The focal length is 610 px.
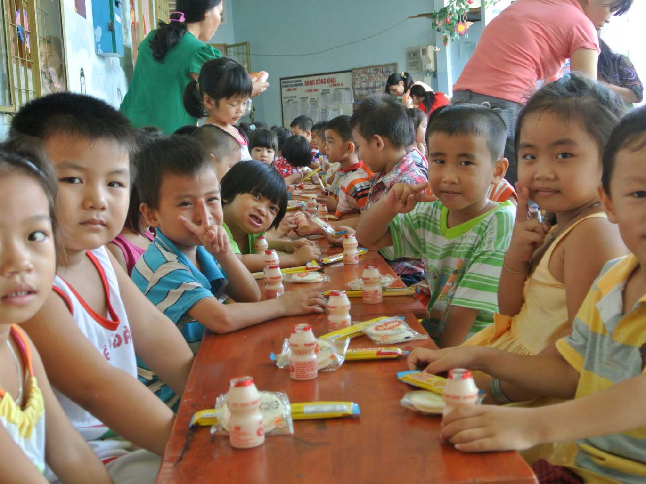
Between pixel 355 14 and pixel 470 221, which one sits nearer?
pixel 470 221

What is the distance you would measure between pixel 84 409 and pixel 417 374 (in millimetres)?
674

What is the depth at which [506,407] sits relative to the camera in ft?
3.04

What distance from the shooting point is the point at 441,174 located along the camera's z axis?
2027mm

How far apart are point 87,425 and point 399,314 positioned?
754 mm

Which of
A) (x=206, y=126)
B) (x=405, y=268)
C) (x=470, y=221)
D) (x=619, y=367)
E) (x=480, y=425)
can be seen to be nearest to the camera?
(x=480, y=425)

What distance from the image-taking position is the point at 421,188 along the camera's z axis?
7.02 feet

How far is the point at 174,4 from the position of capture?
903 centimetres

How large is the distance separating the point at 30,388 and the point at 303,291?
0.83 meters

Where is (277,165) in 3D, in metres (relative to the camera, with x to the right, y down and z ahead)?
(-0.48, -0.81, 6.54)

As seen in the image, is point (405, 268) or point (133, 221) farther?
point (405, 268)

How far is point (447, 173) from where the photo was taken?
201 centimetres

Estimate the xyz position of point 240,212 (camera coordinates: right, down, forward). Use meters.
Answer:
(-0.36, -0.13, 2.67)

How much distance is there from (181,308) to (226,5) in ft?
37.8

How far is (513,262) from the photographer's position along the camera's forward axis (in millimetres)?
1534

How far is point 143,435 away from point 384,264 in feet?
3.76

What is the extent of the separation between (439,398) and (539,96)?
88 cm

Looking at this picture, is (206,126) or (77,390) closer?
(77,390)

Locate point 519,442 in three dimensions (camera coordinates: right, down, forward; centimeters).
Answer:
(28, 29, 87)

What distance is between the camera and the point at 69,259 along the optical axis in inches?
52.9

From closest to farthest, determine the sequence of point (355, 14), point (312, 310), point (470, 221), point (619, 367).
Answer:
1. point (619, 367)
2. point (312, 310)
3. point (470, 221)
4. point (355, 14)

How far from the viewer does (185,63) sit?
3.53 meters

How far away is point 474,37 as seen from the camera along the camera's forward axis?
9.48 m
